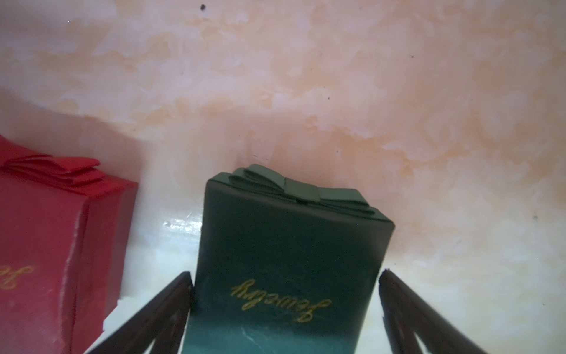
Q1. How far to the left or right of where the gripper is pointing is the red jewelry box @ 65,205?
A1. Roughly 3.6 in to the left for the red jewelry box @ 65,205.

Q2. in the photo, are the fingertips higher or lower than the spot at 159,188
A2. The fingertips are lower in the photo.

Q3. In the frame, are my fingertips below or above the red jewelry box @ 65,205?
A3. In the frame, the fingertips are below the red jewelry box @ 65,205.

